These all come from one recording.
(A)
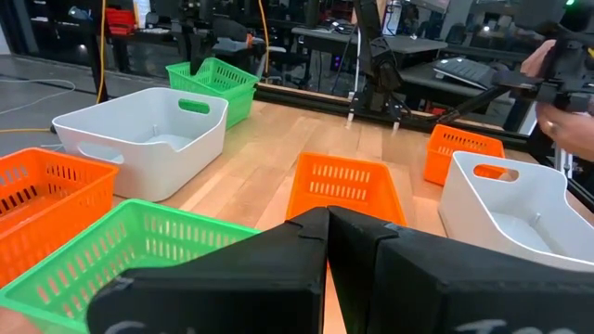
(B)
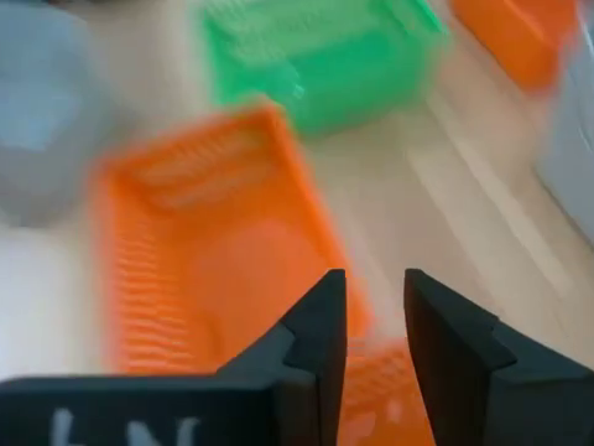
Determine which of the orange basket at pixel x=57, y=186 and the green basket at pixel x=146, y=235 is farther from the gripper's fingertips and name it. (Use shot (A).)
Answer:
the orange basket
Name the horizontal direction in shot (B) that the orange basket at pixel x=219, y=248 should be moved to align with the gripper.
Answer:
right
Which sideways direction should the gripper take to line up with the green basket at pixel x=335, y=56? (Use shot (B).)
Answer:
left
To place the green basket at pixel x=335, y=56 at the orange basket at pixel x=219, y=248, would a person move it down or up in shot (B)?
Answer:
down
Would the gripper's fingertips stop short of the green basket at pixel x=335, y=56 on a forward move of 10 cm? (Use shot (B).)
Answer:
yes
